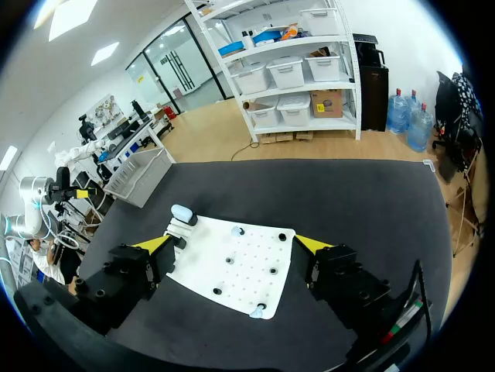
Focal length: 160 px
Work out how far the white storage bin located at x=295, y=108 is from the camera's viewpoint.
It's 1.332 meters away.
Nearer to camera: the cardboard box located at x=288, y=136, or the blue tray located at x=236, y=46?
That's the blue tray.
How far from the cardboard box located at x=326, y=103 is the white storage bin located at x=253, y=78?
Approximately 0.739 meters.
